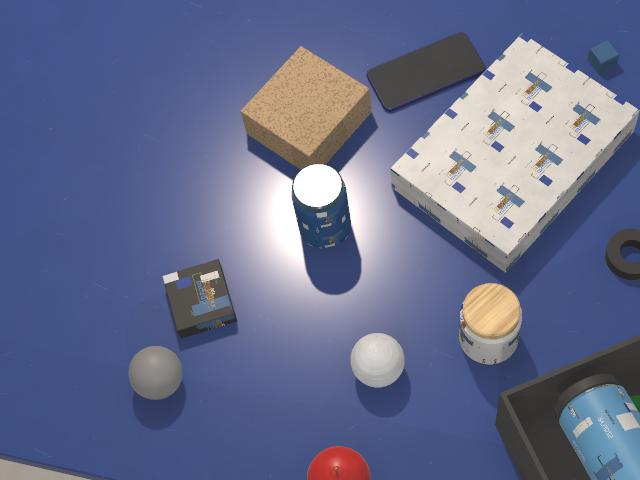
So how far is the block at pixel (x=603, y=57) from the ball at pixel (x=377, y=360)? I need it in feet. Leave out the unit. 1.8
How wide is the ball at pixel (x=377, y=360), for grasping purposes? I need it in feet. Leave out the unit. 0.2
